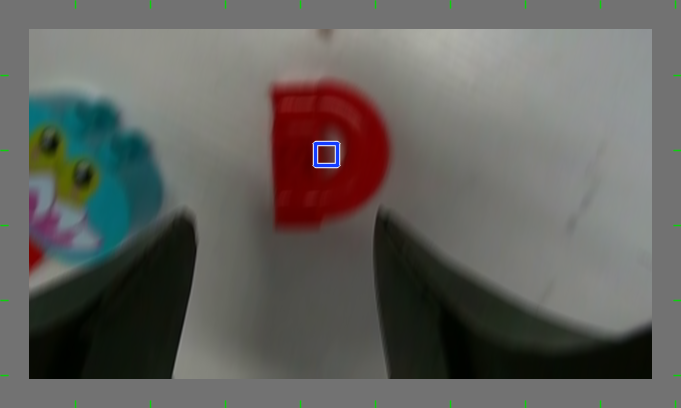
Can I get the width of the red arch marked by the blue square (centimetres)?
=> 4.2
